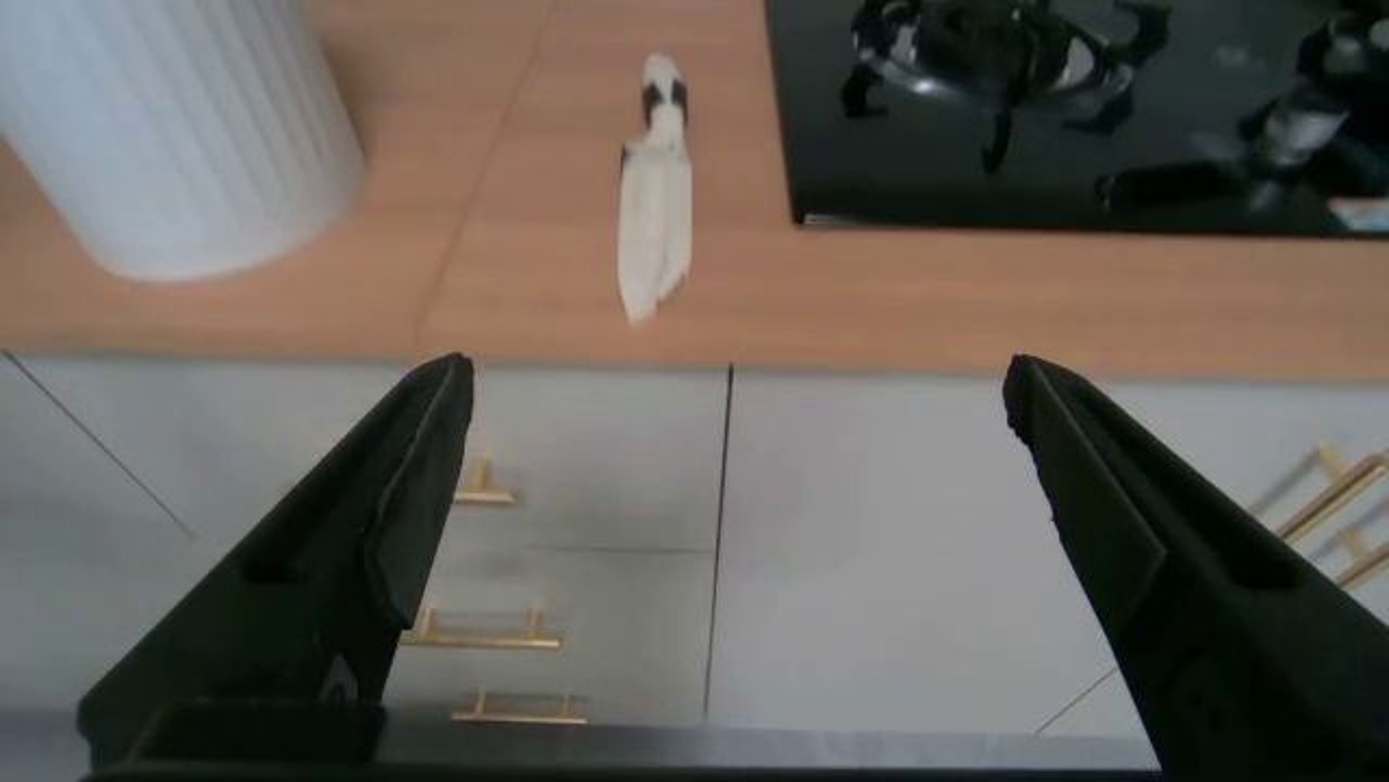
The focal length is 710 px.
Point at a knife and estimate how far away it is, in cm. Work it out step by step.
Position in the image: (658, 177)
Opposite edges: (621, 187), (691, 187)
Size in the image = 691 - 621 = 70 px
Real size ~ 4.3 cm
Distance from the camera = focal length * real size / size in the image = 710 * 4.3 / 70 = 43.6 cm
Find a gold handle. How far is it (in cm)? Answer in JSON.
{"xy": [469, 637], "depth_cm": 67.4}
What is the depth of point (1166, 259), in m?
0.422
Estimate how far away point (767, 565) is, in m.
0.583
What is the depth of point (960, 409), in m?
0.420
